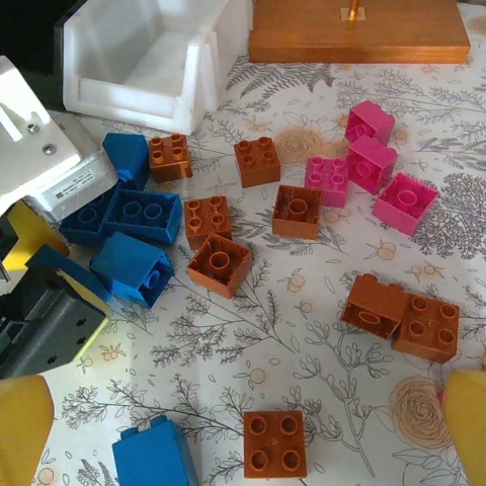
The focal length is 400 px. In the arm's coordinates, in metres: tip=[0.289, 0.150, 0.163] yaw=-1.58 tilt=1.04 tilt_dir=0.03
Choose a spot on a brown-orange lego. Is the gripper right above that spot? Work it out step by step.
Brown-orange lego: pixel (274, 434)
Going straight down, the gripper lands at: (264, 455)
Offset right in the image: about 0.006 m
Offset up in the image: about 0.009 m
Image right, in the arm's axes = (cos(yaw), sin(yaw)) = (cos(-1.58), sin(-1.58)) = (-0.009, -1.000)
Image up, in the arm's axes = (-sin(yaw), cos(yaw)) = (1.000, -0.009)
Move = offset right * image right + offset up * image up = 0.006 * (-0.009, -1.000) + 0.009 * (1.000, -0.009) = (0.009, -0.006) m
Target = tip + move = (0.289, 0.150) + (0.009, -0.006) = (0.298, 0.144) m
Distance to move = sqrt(0.009^2 + (-0.006)^2) = 0.011 m
Lined up (within 0.02 m)? 0.011 < 0.02, so yes
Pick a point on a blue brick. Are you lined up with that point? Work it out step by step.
Blue brick: pixel (133, 267)
Going straight down, the gripper lands at: (264, 455)
Offset right in the image: about -0.078 m
Offset up in the image: about 0.104 m
Image right, in the arm's axes = (cos(yaw), sin(yaw)) = (cos(-1.58), sin(-1.58)) = (-0.009, -1.000)
Image up, in the arm's axes = (-sin(yaw), cos(yaw)) = (1.000, -0.009)
Move = offset right * image right + offset up * image up = -0.078 * (-0.009, -1.000) + 0.104 * (1.000, -0.009) = (0.105, 0.077) m
Target = tip + move = (0.289, 0.150) + (0.105, 0.077) = (0.394, 0.227) m
Distance to move = sqrt(0.105^2 + 0.077^2) = 0.130 m
Lined up (within 0.02 m)? 0.130 >= 0.02, so no
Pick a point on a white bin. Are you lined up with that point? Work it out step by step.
White bin: pixel (149, 63)
Going straight down, the gripper lands at: (264, 455)
Offset right in the image: about -0.104 m
Offset up in the image: about 0.364 m
Image right, in the arm's axes = (cos(yaw), sin(yaw)) = (cos(-1.58), sin(-1.58)) = (-0.009, -1.000)
Image up, in the arm's axes = (-sin(yaw), cos(yaw)) = (1.000, -0.009)
Move = offset right * image right + offset up * image up = -0.104 * (-0.009, -1.000) + 0.364 * (1.000, -0.009) = (0.365, 0.101) m
Target = tip + move = (0.289, 0.150) + (0.365, 0.101) = (0.654, 0.251) m
Distance to move = sqrt(0.365^2 + 0.101^2) = 0.379 m
Lined up (within 0.02 m)? 0.379 >= 0.02, so no
